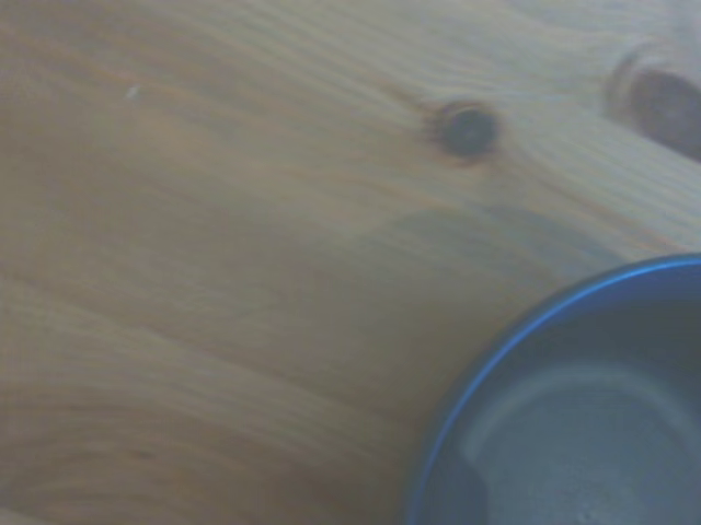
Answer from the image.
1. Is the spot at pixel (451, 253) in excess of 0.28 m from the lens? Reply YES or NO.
NO
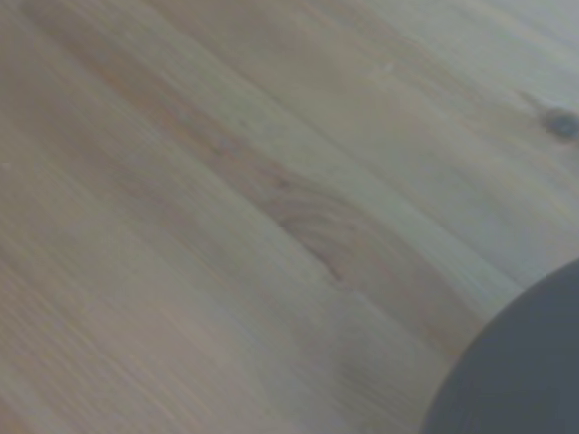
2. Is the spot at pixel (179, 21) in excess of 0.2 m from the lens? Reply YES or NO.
YES
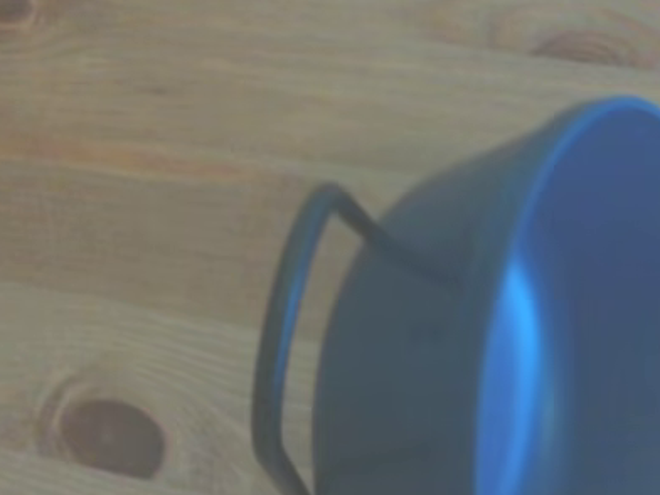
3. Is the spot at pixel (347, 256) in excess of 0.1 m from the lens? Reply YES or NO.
YES
